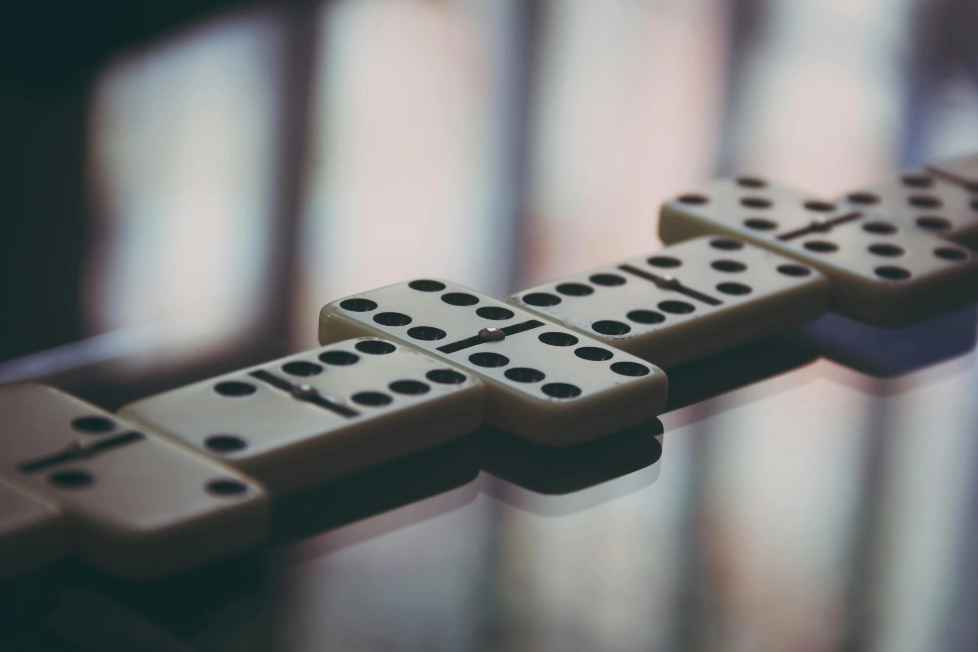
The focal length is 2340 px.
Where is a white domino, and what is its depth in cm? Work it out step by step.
Position in the image: (319, 410)
Edge pixels: (125, 416), (483, 396)
Size in the image = √((483 - 125)² + (416 - 396)²) = 359 px
True size ≈ 5.1 cm
Distance from the camera = focal length × true size / size in the image = 2340 × 5.1 / 359 = 33.2 cm
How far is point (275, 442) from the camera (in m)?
0.32
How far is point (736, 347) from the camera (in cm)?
38.4
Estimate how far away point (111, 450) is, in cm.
31.7
